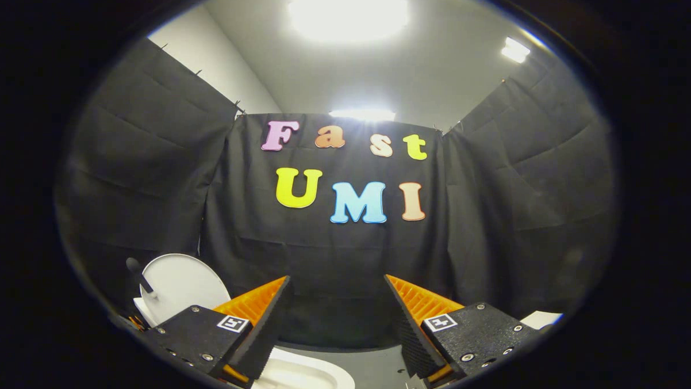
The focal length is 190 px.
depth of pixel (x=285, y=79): The distance between the camera and pixel (x=285, y=79) comes out to 2.5 metres.
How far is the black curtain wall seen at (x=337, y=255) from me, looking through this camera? The camera sees the black curtain wall seen at (x=337, y=255) at a depth of 1.1 metres.
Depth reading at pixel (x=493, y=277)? From the look of it, pixel (x=493, y=277) is 0.6 metres from the camera.
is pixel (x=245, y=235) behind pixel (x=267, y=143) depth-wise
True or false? False
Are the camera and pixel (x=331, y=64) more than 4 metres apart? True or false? False
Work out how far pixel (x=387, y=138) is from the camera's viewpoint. From the viewpoint of this photo, pixel (x=387, y=138) is 1.5 metres away.
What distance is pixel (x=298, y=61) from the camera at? The distance between the camera and pixel (x=298, y=61) comes out to 2.0 metres.
